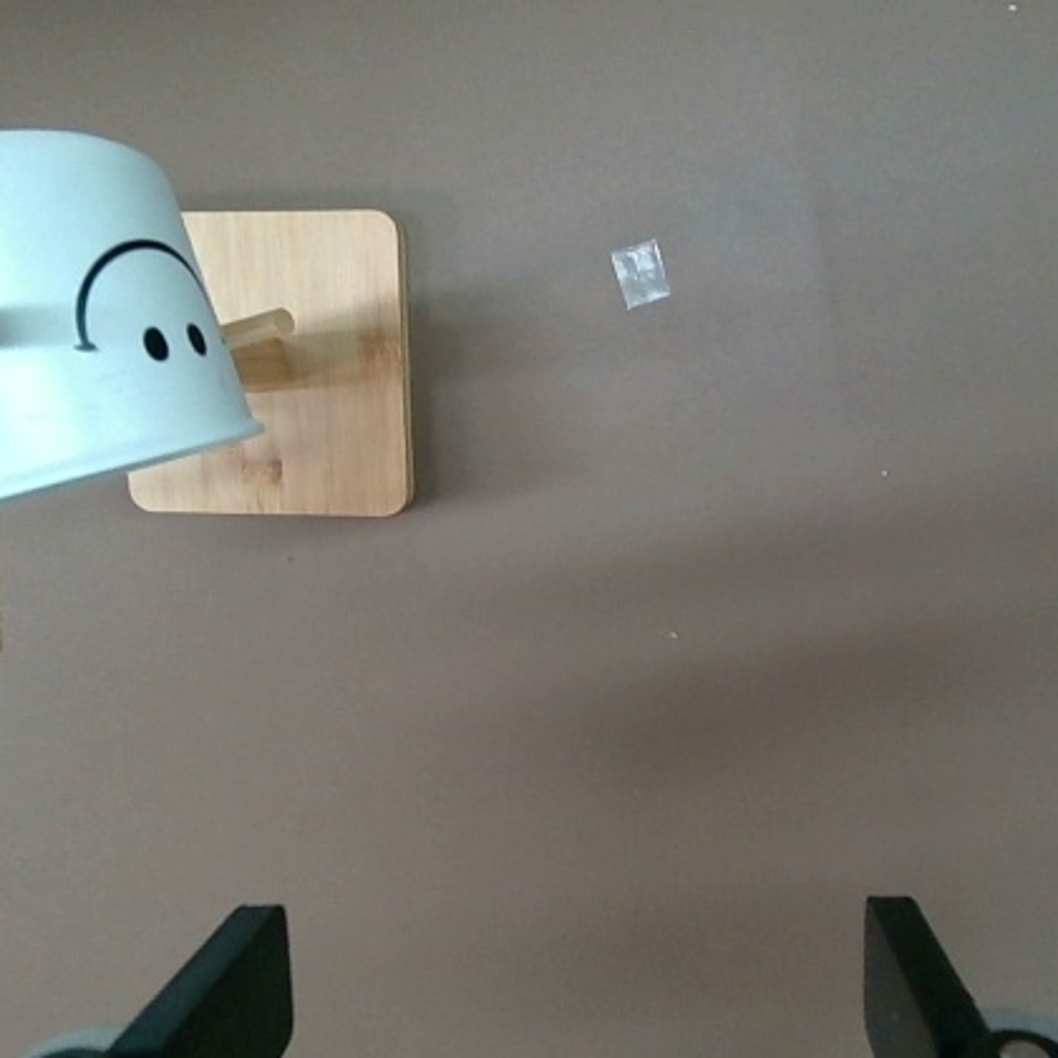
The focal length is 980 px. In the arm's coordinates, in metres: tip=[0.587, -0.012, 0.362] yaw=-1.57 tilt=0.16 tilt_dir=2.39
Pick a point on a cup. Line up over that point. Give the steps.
Cup: pixel (51, 353)
Going straight down, the gripper lands at: (703, 529)
Gap right in the image ≈ -0.151 m
Gap up in the image ≈ 0.097 m
Image right, in the arm's axes = (cos(yaw), sin(yaw)) = (cos(-1.57), sin(-1.57)) = (0.001, -1.000)
Image up, in the arm's axes = (-sin(yaw), cos(yaw)) = (1.000, 0.001)
Move = gap right * image right + gap up * image up = -0.151 * (0.001, -1.000) + 0.097 * (1.000, 0.001) = (0.097, 0.151) m
Target = tip + move = (0.587, -0.012) + (0.097, 0.151) = (0.684, 0.139) m
Distance to move = sqrt(0.097^2 + 0.151^2) = 0.179 m
Lined up before the move (within 0.02 m)? 0.179 >= 0.02, so no
